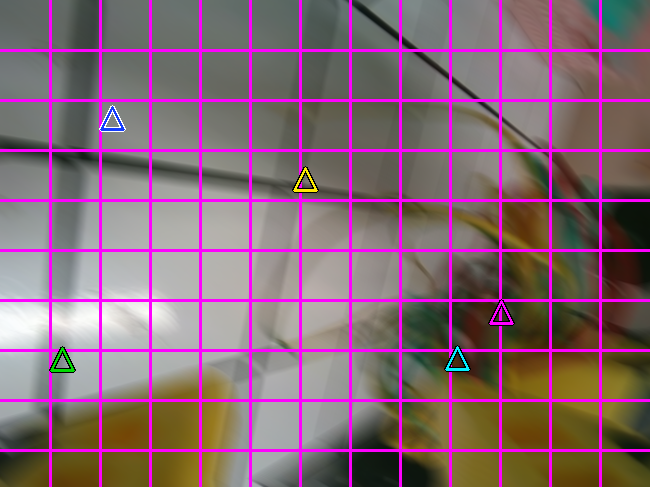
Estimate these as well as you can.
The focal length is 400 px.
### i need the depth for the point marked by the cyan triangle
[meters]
0.123

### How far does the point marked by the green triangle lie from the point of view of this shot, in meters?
0.148

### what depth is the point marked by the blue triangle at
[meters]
0.137

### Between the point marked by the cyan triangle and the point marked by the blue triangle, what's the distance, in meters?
0.139

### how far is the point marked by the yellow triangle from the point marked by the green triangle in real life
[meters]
0.135

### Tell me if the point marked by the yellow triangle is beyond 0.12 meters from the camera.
yes

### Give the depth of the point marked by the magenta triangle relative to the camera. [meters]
0.124

